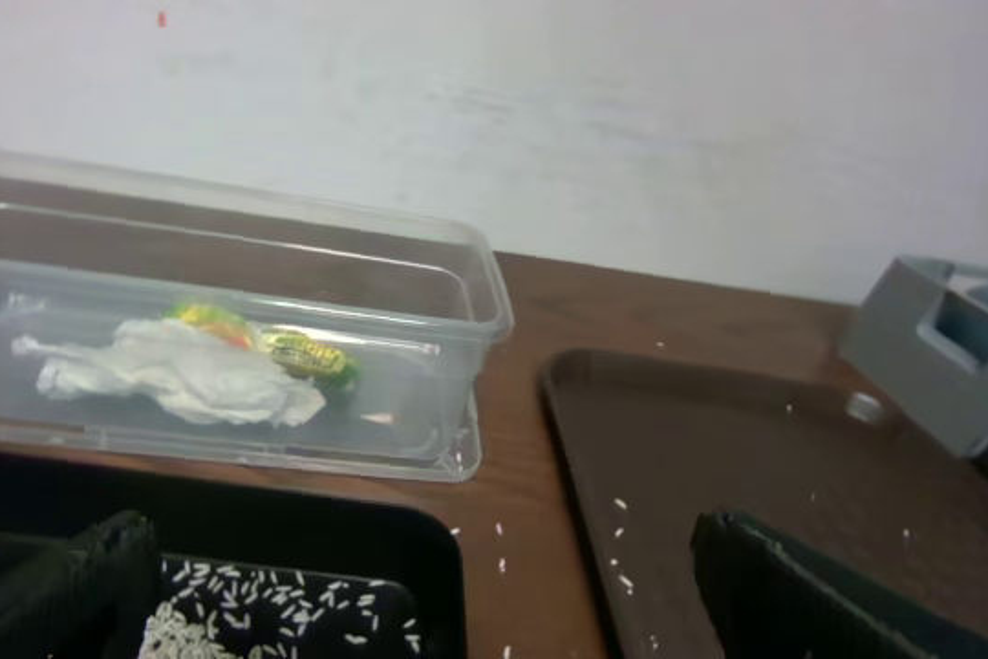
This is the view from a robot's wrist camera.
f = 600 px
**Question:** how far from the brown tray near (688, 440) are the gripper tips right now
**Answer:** 358 mm

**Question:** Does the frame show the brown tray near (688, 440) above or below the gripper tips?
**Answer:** above

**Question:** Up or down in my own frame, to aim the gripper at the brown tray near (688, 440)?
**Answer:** down

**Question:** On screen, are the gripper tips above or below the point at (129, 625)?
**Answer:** above

